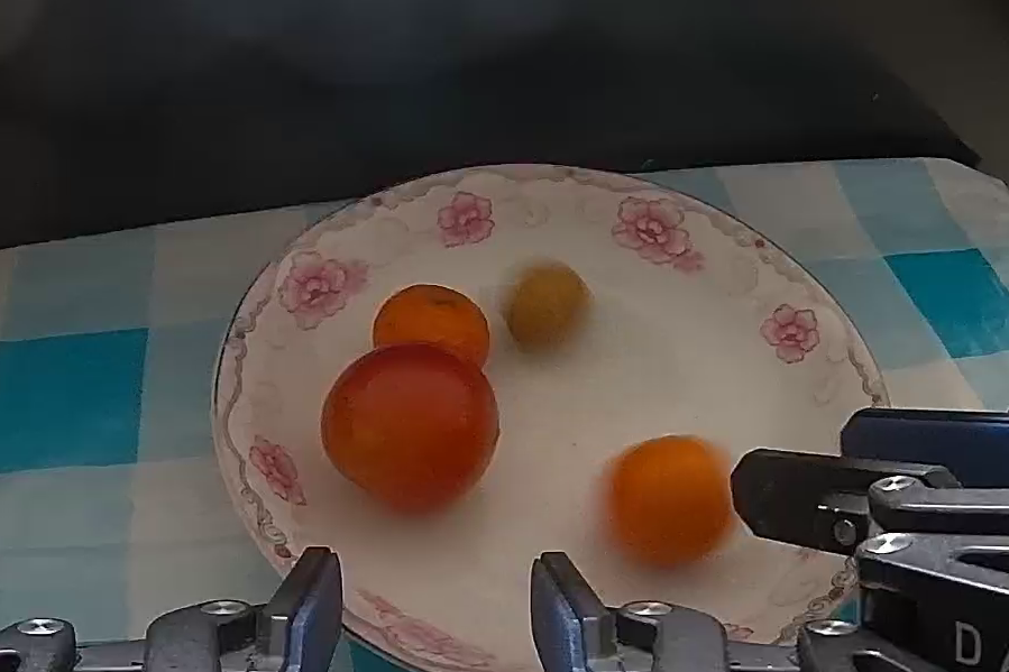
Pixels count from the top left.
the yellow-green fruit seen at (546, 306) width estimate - 2.8cm
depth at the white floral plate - 25.9cm
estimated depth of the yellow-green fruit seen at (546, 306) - 24.8cm
